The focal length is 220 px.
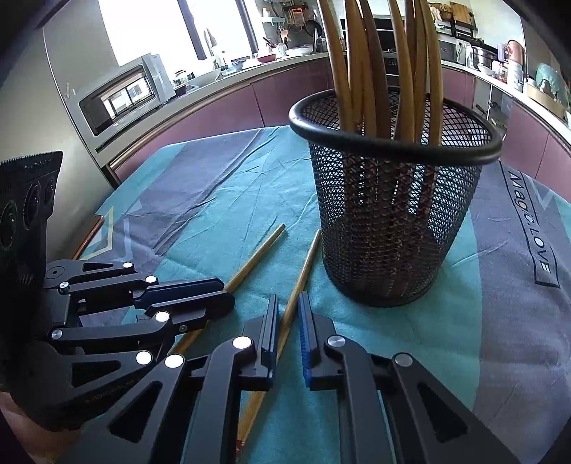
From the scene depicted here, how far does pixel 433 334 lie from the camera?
0.092m

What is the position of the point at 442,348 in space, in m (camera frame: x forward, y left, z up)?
(0.085, -0.082, -0.053)

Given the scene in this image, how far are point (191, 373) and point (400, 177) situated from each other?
0.093 metres

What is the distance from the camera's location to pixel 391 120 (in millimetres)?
89

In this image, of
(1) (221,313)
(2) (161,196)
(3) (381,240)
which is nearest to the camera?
(3) (381,240)

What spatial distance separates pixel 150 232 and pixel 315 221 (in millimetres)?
172

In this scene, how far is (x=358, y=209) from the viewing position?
0.258 ft

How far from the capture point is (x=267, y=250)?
0.504ft

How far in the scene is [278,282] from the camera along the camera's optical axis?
13.6 cm

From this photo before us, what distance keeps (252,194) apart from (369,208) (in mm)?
143

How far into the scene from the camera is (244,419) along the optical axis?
3.34 inches

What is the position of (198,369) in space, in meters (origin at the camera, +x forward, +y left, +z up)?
(0.061, 0.030, -0.041)

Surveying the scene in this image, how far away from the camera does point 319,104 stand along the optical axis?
0.088 meters

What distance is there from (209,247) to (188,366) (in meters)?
0.118

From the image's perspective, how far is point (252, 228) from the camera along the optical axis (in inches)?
6.67

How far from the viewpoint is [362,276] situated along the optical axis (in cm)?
10.5

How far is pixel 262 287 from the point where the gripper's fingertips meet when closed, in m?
0.021

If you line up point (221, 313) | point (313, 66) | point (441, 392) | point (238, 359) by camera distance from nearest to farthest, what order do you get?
point (441, 392) → point (238, 359) → point (221, 313) → point (313, 66)

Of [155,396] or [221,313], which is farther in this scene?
[221,313]

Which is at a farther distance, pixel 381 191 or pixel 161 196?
pixel 161 196

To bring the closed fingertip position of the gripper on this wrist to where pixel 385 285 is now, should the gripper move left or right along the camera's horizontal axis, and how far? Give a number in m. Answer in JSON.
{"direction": "right", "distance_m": 0.048}

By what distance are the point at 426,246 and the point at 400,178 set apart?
37 millimetres

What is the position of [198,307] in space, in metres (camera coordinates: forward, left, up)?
(0.106, 0.047, -0.032)

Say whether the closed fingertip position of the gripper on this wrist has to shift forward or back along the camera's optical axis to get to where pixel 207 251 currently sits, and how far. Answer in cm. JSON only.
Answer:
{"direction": "forward", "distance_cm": 3.6}

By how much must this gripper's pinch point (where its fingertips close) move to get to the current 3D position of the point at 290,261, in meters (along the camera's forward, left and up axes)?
(0.015, -0.001, 0.027)

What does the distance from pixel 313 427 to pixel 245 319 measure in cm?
7.4

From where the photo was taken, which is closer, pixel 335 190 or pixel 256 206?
pixel 335 190
